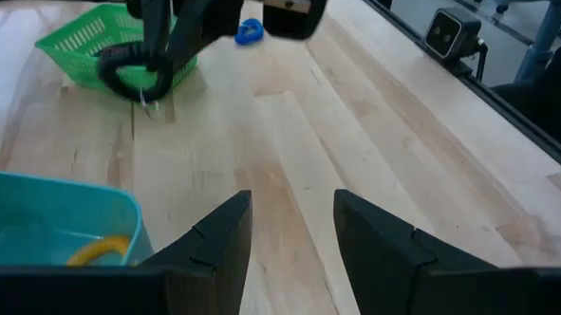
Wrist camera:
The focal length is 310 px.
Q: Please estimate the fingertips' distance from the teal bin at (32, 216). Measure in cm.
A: The Euclidean distance from the gripper fingertips to the teal bin at (32, 216) is 22.7 centimeters.
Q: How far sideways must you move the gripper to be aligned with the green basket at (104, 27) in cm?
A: The sideways correction needed to align the end effector with the green basket is 22.4 centimeters left.
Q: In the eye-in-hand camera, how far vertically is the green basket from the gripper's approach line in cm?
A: Aligning the fingers with the green basket, as seen in the wrist camera, takes a vertical move of 6.7 centimeters up.
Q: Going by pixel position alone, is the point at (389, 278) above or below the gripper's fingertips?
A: The point at (389, 278) appears below the gripper's fingertips in the photo.
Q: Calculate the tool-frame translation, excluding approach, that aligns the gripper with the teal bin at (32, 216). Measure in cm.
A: To center the teal bin at (32, 216) on the tool axis, the gripper moves 18.9 centimeters left and 7.4 centimeters down.
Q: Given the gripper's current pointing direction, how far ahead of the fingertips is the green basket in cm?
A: The green basket lies ahead of the gripper tips, along the gripper axis, by 33.3 centimeters.
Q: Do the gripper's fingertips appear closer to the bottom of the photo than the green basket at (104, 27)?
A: Yes.
